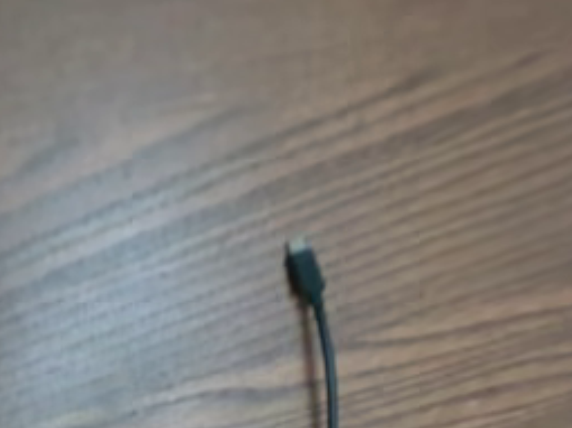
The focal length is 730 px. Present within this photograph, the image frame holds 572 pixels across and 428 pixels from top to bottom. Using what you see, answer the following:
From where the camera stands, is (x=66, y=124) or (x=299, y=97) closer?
(x=66, y=124)

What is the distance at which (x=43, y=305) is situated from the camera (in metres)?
0.30

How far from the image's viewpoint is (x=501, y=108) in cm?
40.9

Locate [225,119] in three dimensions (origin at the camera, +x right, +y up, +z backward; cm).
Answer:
(-3.0, 4.4, -35.0)

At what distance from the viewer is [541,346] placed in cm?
38.4

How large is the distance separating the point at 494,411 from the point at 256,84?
193 millimetres

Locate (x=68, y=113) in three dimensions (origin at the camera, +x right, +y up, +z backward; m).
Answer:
(-0.098, 0.046, -0.322)

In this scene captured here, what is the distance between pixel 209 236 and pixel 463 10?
0.19m

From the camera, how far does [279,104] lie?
36.3cm

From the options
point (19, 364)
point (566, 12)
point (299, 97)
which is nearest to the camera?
point (19, 364)

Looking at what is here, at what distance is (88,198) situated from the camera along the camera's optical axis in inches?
12.43

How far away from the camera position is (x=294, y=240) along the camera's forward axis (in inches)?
13.69

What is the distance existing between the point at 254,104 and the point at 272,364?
0.405ft

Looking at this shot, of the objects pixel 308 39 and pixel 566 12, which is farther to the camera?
pixel 566 12

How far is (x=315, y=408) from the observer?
1.088ft

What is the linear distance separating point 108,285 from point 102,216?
31 millimetres

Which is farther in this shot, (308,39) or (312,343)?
(308,39)

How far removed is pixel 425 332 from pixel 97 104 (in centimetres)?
18.7

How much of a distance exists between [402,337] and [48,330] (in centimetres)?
16.5

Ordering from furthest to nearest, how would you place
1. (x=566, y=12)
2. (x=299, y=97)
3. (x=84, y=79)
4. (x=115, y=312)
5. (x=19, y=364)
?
1. (x=566, y=12)
2. (x=299, y=97)
3. (x=84, y=79)
4. (x=115, y=312)
5. (x=19, y=364)

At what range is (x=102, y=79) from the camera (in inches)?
13.08

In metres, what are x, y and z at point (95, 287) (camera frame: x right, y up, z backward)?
(-0.083, -0.032, -0.307)

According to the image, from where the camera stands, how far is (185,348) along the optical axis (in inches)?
12.42
